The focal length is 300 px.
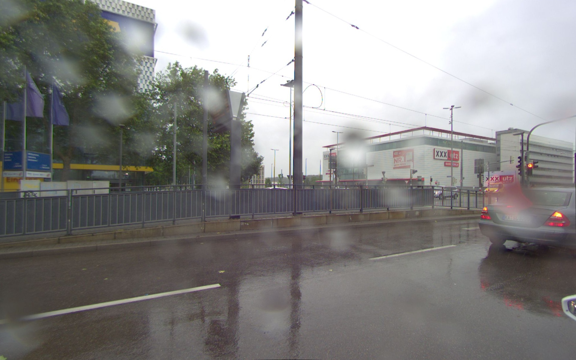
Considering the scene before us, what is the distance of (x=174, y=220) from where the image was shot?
24.8 feet

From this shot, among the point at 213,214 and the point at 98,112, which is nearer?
the point at 213,214

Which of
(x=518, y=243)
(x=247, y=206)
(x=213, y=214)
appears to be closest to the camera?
(x=518, y=243)

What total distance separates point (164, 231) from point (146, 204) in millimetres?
742

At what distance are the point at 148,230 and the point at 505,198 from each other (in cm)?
818

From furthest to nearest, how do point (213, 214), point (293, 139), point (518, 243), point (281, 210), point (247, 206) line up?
point (293, 139), point (281, 210), point (247, 206), point (213, 214), point (518, 243)

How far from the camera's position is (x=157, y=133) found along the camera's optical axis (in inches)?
1424

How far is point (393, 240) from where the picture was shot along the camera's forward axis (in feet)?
38.0

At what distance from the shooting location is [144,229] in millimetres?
6965

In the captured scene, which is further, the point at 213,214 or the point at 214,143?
the point at 214,143

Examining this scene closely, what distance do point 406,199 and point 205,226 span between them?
8.28 meters

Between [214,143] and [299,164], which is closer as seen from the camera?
[299,164]

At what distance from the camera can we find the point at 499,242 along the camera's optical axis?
21.3 ft

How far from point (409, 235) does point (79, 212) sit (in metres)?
11.2

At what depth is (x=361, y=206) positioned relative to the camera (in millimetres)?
10804

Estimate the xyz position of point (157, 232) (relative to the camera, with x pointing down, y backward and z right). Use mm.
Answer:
(1159, -7091, -3172)

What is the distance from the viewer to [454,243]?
23.5 ft

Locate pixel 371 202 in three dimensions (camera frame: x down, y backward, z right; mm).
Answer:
(726, -11078, 3038)

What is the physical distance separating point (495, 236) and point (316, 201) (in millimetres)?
4895

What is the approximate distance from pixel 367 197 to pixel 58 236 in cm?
909

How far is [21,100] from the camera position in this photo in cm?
2640

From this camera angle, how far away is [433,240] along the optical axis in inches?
511

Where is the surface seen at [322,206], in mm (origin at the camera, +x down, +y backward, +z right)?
(789, -9924, 1069)
